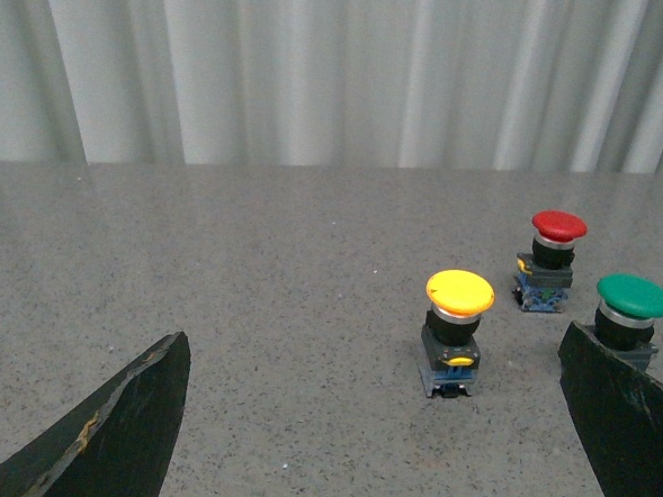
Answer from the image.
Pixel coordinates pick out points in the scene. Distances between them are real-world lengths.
| d(the point at <476, 251>, the point at <35, 175>) | 595 millimeters |
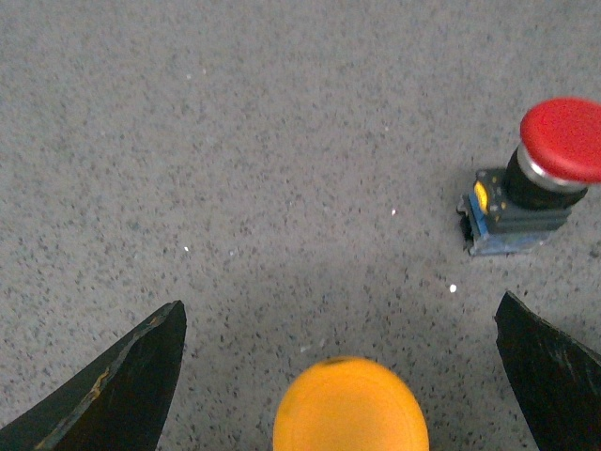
| d(the point at <23, 53>, the point at <185, 271>) | 236 millimeters |
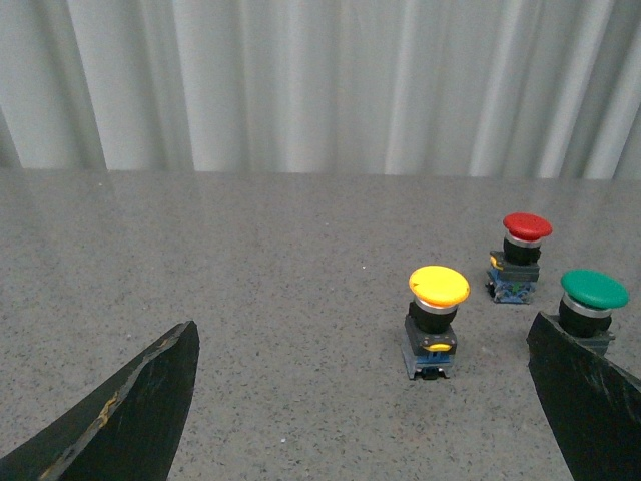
| d(the point at <447, 318>, the point at <39, 200>) | 570 millimeters |
